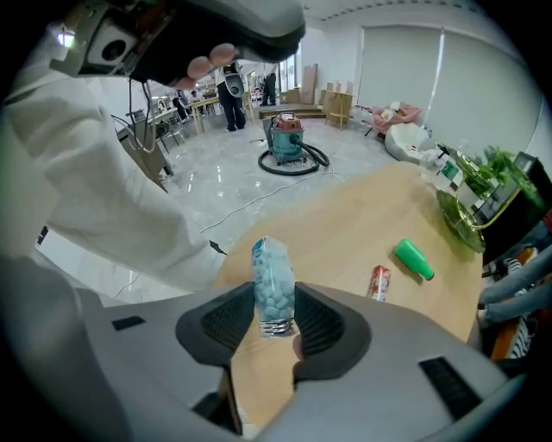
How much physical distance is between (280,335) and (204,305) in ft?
0.253

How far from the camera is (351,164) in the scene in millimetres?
1309

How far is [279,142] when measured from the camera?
45.21 inches

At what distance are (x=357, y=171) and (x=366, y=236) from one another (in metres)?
1.341

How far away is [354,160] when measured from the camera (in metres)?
1.384

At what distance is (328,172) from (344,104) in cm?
219.3

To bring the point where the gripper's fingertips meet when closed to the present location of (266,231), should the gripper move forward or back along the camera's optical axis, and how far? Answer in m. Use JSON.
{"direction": "forward", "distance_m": 0.134}

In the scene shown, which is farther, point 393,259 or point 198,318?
point 393,259

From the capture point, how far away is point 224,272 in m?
0.194

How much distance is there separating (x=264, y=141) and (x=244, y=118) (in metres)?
1.083

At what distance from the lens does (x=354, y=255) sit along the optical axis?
0.655 ft

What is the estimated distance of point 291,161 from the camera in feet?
4.315

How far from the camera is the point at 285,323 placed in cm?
9.7

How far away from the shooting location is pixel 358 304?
6.0cm

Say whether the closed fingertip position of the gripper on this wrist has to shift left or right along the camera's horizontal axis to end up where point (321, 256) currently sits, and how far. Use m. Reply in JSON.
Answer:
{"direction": "right", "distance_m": 0.083}

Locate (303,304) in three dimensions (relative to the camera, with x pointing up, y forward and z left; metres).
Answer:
(-0.068, 0.091, -0.022)

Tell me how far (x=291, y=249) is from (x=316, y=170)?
46.87 inches

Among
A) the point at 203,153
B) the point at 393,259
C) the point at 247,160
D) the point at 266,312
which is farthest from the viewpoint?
the point at 203,153

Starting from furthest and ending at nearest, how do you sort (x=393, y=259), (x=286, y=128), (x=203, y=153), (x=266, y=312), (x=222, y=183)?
1. (x=203, y=153)
2. (x=222, y=183)
3. (x=286, y=128)
4. (x=393, y=259)
5. (x=266, y=312)

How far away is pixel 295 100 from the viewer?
11.937 feet

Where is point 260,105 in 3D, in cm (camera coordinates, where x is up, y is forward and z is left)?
(340.8, 318.7, 43.9)

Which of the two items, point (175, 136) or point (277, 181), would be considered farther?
point (175, 136)

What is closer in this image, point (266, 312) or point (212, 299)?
point (212, 299)

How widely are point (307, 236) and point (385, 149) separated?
2.624 meters

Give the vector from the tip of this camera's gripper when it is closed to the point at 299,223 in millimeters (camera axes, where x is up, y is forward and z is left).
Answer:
(44, 142, -54)

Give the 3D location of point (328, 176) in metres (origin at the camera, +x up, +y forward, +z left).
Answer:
(0.400, 1.152, -0.499)

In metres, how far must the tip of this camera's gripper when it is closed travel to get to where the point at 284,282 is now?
0.015
